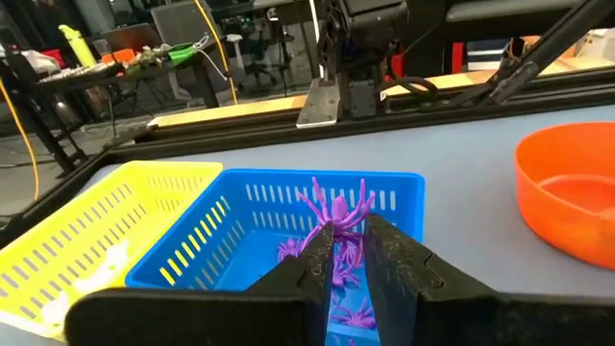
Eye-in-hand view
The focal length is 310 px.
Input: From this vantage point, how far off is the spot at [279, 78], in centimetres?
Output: 344.7cm.
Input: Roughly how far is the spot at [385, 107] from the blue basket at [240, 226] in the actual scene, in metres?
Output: Roughly 0.231m in a straight line.
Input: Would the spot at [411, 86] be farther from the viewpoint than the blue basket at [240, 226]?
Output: yes
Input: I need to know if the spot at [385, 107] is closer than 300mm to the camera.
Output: no
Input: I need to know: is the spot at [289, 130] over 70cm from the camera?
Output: no
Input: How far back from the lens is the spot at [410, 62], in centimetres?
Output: 68.1cm.
